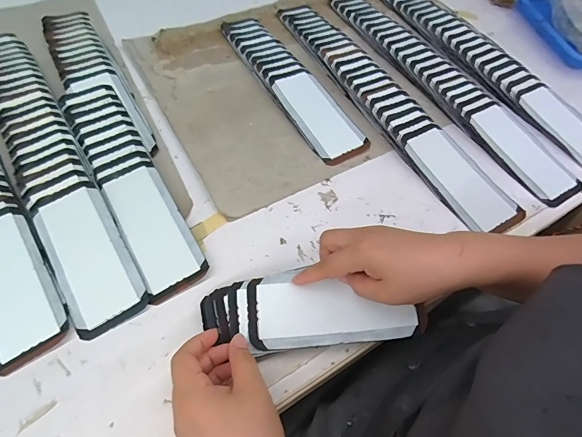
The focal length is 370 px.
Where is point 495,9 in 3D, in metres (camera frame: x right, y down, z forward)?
(0.369, -0.378, 0.660)

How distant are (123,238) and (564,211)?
1.698 ft

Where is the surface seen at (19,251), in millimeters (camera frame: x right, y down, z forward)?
(-277, 33, 373)

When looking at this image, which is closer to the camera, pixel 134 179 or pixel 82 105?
pixel 134 179

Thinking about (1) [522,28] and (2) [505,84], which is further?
(1) [522,28]

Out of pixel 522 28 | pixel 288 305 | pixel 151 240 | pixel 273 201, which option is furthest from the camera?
pixel 522 28

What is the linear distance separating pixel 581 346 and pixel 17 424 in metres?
0.416

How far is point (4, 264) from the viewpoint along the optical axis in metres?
0.365

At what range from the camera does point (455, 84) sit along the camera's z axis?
1.745 ft

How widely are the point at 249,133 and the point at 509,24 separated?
515 millimetres

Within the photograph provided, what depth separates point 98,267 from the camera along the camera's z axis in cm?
37.2

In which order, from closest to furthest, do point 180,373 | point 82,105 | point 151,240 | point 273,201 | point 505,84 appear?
point 180,373 < point 151,240 < point 273,201 < point 82,105 < point 505,84

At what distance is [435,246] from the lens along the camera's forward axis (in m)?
0.303

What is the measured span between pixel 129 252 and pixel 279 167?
0.199 m

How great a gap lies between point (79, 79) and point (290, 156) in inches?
12.20

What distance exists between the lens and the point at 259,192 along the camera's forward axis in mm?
438

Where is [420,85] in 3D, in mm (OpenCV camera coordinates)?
(194, -199, 548)

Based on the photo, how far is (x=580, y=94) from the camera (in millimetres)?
552

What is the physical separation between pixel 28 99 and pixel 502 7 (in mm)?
784

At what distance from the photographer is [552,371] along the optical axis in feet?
0.667

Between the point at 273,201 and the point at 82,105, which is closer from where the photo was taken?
the point at 273,201

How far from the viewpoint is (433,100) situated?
0.535 m

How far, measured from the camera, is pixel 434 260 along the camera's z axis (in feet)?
0.953
